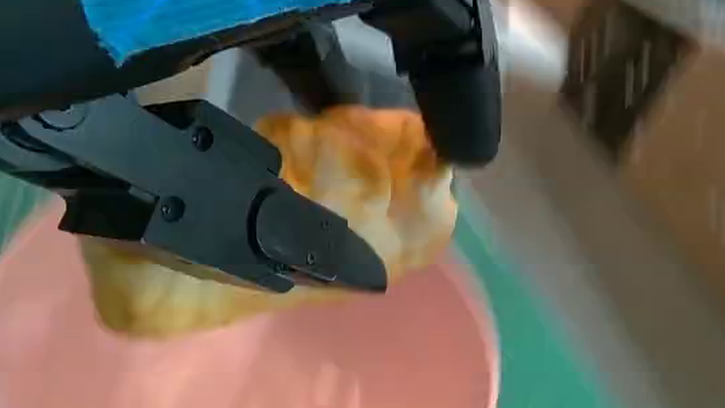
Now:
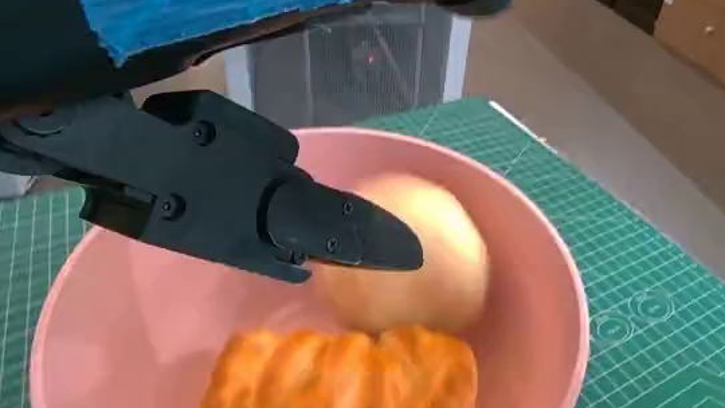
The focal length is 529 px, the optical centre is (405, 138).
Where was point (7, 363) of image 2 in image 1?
out of view
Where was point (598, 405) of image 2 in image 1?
out of view
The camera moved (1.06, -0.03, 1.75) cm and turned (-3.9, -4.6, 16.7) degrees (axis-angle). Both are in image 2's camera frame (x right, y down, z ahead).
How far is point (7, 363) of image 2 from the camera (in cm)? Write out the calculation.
Match in image 1: out of view, so can't triangulate
Estimated depth ≈ 25.3 cm
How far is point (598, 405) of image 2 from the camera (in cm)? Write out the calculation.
Match in image 1: out of view, so can't triangulate
Estimated depth ≈ 26.1 cm
